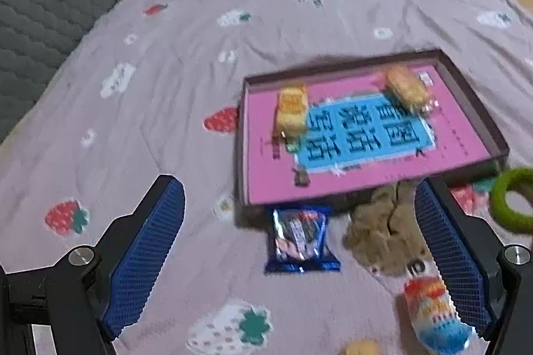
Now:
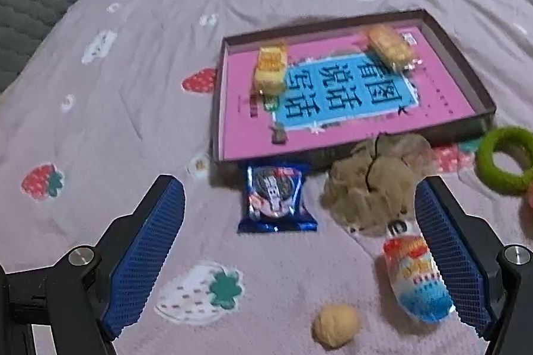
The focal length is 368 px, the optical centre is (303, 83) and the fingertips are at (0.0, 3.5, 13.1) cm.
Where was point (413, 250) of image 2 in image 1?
[432, 291]
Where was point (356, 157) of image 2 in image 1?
[378, 203]
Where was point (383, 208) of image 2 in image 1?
[403, 249]
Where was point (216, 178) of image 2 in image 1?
[241, 219]
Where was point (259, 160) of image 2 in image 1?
[284, 205]
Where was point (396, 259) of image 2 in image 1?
[417, 299]
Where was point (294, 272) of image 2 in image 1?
[320, 310]
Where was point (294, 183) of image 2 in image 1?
[319, 226]
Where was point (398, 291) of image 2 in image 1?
[418, 329]
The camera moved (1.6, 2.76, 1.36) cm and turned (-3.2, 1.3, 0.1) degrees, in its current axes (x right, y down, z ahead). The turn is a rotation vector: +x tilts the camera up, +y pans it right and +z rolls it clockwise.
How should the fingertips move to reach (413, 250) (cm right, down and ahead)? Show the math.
In image 1: (432, 291)
Lens distortion: too large to triangulate
Depth ≈ 23.4 cm
Right of the camera ≈ 7.9 cm
Down from the camera ≈ 11.9 cm
Offset = (right, down, depth) - fingertips = (7.9, 11.9, 23.4) - (0.0, 3.5, 13.1) = (7.9, 8.4, 10.3) cm
Would the fingertips close on that exact spot? no
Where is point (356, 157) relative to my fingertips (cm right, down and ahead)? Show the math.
In image 1: (378, 203)
Lens distortion: too large to triangulate
Depth ≈ 31.3 cm
Right of the camera ≈ 4.6 cm
Down from the camera ≈ 6.5 cm
Offset = (right, down, depth) - fingertips = (4.6, 6.5, 31.3) - (0.0, 3.5, 13.1) = (4.6, 3.0, 18.2) cm
Would the fingertips close on that exact spot? no
